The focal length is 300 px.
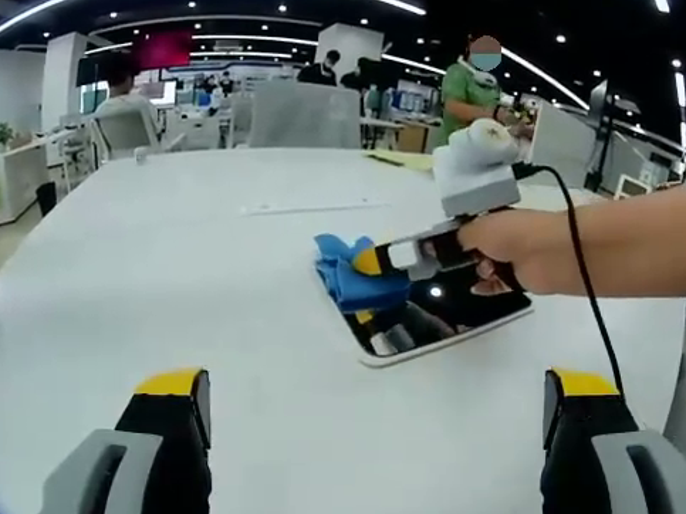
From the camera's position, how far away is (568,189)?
1.203 m

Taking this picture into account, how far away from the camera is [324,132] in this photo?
1119mm

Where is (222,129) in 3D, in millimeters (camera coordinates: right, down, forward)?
(-1181, -1191, 2545)

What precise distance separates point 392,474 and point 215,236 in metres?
0.364

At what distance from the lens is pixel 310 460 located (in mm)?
158

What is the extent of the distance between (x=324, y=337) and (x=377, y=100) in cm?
430.4

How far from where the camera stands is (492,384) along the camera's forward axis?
8.59 inches

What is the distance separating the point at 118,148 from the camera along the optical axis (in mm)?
1364

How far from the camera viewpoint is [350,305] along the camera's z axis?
0.937ft

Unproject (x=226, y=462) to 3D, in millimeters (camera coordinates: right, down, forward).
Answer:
(-76, 129, 147)

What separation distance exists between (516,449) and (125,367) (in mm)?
309

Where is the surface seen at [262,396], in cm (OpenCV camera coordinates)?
(-6.0, 10.1, 19.7)

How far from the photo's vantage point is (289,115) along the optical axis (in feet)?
3.399

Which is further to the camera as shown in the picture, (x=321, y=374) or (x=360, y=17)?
(x=360, y=17)

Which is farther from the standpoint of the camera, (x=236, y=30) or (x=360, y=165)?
(x=236, y=30)

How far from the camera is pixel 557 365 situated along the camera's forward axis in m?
0.232

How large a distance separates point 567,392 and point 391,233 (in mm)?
399

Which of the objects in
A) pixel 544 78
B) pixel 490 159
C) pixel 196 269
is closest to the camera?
pixel 490 159

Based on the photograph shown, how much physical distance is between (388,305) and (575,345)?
0.225m

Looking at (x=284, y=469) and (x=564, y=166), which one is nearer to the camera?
(x=284, y=469)

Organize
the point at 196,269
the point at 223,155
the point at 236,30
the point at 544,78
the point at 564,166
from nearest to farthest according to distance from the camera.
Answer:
the point at 196,269 → the point at 223,155 → the point at 564,166 → the point at 544,78 → the point at 236,30

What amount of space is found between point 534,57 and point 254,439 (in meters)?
6.353

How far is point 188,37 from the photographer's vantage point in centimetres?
189.7
